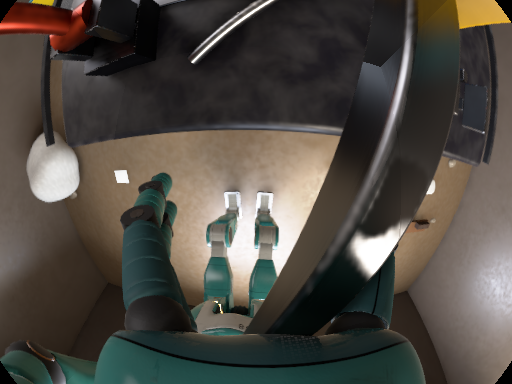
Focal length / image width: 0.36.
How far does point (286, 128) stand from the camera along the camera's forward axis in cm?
21.8

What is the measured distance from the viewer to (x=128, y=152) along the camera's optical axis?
104.0 cm

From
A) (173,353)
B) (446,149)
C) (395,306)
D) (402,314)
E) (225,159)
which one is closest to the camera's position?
(173,353)

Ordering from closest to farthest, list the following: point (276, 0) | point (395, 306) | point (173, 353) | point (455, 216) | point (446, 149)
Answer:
point (173, 353), point (276, 0), point (446, 149), point (455, 216), point (395, 306)

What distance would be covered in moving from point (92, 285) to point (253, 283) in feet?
8.215

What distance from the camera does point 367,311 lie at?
0.041 meters

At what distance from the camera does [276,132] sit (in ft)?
3.218

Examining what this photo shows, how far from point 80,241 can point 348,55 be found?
2.740 metres

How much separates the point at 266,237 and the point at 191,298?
1.653m

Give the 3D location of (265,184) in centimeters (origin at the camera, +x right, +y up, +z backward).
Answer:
(5.8, 4.6, -112.3)

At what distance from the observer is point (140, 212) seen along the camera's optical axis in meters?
0.071

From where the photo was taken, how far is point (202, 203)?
119.6cm

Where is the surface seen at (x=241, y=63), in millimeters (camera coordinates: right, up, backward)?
(-17, 150, -180)

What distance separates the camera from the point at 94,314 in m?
1.350

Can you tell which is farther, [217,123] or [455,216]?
[455,216]

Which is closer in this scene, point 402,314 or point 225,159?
point 225,159

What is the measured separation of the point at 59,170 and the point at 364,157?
1.666 m

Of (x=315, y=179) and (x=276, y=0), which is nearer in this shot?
(x=276, y=0)

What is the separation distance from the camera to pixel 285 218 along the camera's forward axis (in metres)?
1.230

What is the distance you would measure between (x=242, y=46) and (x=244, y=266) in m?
1.517

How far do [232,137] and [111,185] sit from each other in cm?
106.0

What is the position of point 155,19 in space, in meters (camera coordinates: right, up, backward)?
(-0.128, 0.220, -0.136)

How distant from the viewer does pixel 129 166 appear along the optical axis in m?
1.085
